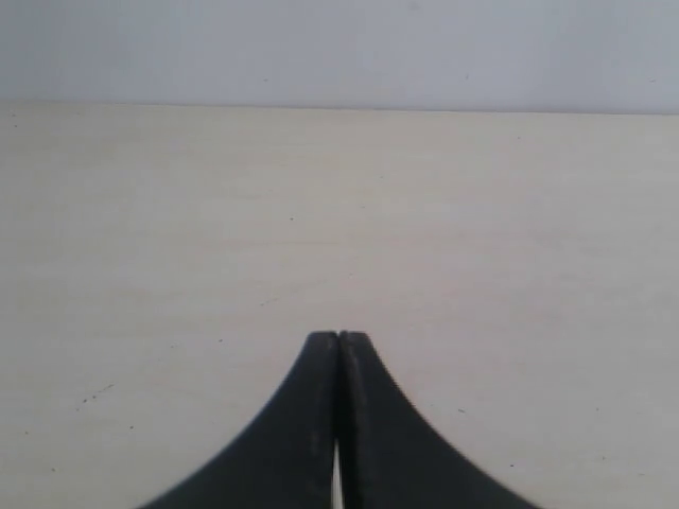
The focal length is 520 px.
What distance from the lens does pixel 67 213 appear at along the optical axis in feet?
1.500

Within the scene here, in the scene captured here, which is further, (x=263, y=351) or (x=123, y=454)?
(x=263, y=351)

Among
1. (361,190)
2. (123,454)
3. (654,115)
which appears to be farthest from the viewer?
(654,115)

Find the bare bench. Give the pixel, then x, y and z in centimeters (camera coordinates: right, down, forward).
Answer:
[160,213], at (-15.6, -1.5, 46.4)

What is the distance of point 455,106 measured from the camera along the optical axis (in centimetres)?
68.6

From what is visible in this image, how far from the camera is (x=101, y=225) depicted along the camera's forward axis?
1.461 ft

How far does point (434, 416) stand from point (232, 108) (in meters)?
0.475

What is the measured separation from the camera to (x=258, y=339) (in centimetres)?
35.0

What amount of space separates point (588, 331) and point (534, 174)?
0.225 m

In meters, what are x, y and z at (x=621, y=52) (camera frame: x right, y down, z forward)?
(0.353, -0.222, 0.656)

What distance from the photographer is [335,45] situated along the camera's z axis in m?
0.628

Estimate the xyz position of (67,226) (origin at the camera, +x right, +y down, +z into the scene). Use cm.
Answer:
(-22.6, -0.4, 44.2)

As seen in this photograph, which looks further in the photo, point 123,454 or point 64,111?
point 64,111

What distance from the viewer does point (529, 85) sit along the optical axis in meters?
0.676

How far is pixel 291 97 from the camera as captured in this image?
0.663 meters

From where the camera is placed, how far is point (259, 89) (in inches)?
25.78

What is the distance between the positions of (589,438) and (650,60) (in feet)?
1.816

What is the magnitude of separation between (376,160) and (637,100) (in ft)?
1.287
